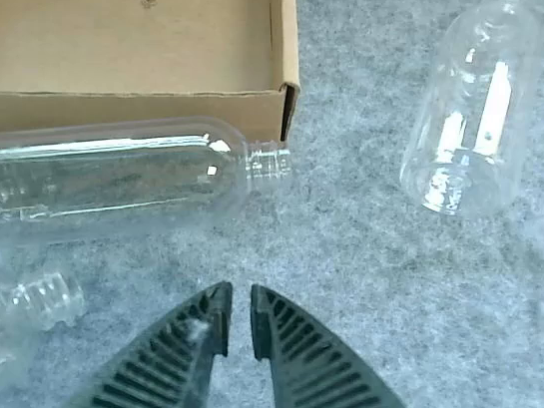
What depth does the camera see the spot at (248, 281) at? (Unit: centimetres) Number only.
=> 16.6
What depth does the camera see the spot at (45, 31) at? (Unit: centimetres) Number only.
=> 22.1
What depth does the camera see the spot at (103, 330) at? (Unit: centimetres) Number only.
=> 15.7
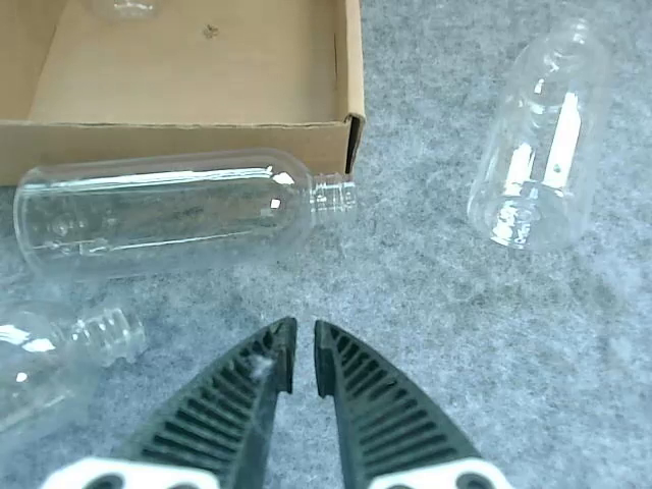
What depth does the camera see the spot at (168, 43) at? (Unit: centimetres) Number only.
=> 22.6
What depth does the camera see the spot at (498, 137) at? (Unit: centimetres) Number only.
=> 20.8
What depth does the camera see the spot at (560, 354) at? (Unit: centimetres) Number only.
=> 16.4
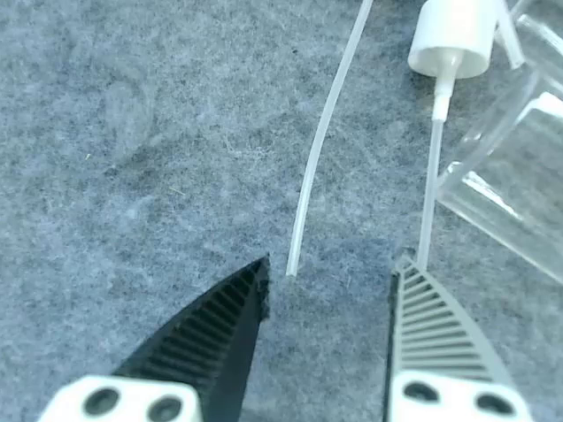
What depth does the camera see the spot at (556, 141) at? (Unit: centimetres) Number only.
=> 14.1
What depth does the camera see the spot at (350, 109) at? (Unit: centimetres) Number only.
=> 15.9
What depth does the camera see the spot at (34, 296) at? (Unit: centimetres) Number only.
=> 16.9
